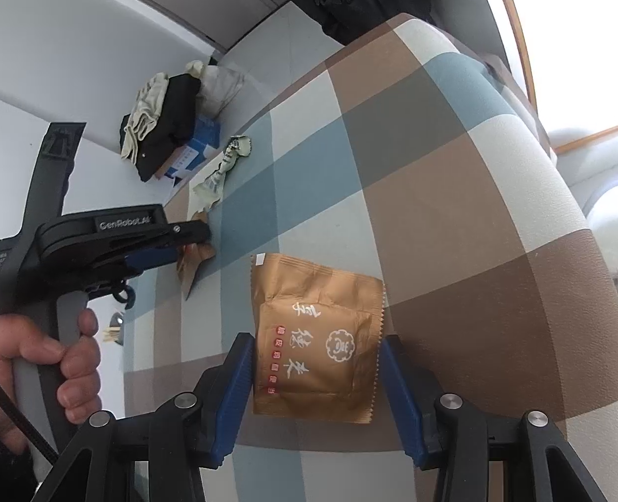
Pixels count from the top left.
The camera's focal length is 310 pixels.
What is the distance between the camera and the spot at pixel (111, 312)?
roughly 96.9 cm
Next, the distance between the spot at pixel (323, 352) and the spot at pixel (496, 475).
roughly 8.7 cm
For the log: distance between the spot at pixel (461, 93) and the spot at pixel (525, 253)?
roughly 9.2 cm
